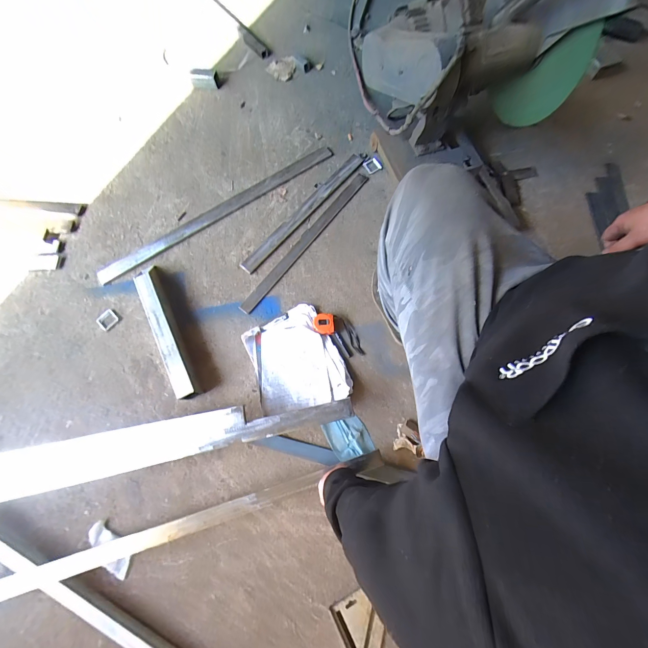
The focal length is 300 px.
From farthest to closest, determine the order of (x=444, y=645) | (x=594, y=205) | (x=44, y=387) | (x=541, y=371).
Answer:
(x=594, y=205)
(x=44, y=387)
(x=541, y=371)
(x=444, y=645)

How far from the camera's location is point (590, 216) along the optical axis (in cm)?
99.9

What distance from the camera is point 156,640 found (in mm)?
669

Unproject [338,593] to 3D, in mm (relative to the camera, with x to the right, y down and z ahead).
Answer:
(36, 640, 703)

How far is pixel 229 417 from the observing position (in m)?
0.72

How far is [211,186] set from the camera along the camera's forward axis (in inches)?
40.88

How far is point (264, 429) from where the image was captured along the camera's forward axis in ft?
2.36

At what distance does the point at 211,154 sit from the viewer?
1.06 m

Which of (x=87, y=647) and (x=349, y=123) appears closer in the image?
(x=87, y=647)

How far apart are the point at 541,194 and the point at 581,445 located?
1.19 m

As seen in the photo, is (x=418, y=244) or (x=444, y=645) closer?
(x=444, y=645)

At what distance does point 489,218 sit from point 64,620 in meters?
1.23

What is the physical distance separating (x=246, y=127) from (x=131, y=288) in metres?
0.72

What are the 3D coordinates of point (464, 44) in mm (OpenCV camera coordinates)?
(297, -590, 624)

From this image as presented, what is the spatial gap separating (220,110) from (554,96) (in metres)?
1.06

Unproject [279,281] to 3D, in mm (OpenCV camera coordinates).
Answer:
(-141, -137, 943)

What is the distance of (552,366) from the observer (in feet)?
0.64

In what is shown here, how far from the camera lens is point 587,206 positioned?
101.3 centimetres

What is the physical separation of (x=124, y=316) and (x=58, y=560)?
24.10 inches

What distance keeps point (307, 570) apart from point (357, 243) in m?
0.92

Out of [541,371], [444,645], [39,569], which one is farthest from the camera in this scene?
[39,569]

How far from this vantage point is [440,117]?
0.94 meters

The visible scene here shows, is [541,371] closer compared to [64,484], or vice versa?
[541,371]
